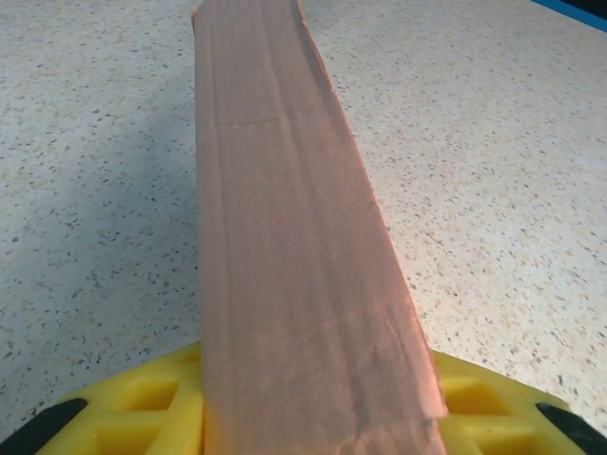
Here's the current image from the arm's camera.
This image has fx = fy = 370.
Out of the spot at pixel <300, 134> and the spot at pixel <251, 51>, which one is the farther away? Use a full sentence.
From the camera's viewpoint, the farther of the spot at pixel <300, 134> and the spot at pixel <251, 51> is the spot at pixel <251, 51>.
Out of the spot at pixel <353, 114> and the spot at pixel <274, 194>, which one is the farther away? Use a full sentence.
From the camera's viewpoint, the farther of the spot at pixel <353, 114> and the spot at pixel <274, 194> is the spot at pixel <353, 114>.
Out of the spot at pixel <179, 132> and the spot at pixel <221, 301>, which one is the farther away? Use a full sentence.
From the camera's viewpoint, the farther of the spot at pixel <179, 132> and the spot at pixel <221, 301> is the spot at pixel <179, 132>.
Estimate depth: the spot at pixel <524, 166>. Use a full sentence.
Relative to the camera, the spot at pixel <524, 166> sits at a depth of 30.3 cm.
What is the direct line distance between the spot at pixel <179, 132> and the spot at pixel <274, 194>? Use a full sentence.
The direct distance between the spot at pixel <179, 132> and the spot at pixel <274, 194> works out to 21.0 cm.
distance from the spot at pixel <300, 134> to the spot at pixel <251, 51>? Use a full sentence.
In the real scene, the spot at pixel <300, 134> and the spot at pixel <251, 51> are separated by 4.2 cm, point to point.
